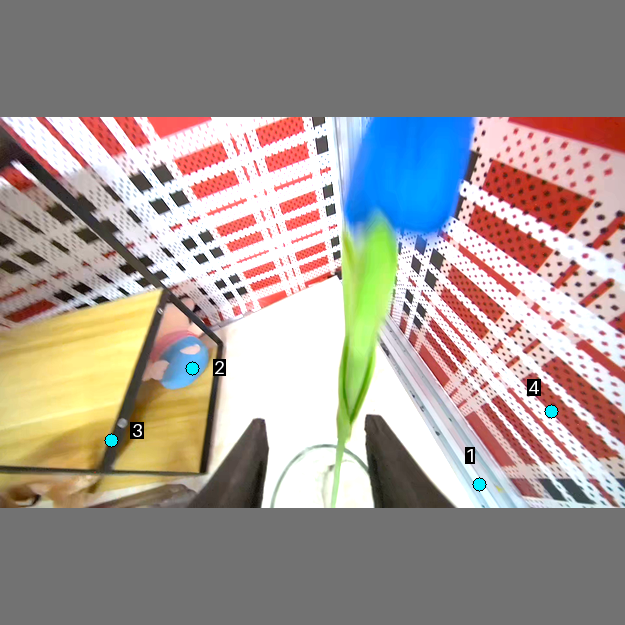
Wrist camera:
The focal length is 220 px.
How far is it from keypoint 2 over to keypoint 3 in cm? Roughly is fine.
18 centimeters
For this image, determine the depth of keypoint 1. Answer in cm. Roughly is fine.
28 centimeters
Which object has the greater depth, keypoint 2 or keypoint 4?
Keypoint 2
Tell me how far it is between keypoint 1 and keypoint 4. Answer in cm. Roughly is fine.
15 centimeters
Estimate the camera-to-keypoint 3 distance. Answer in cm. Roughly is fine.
20 centimeters
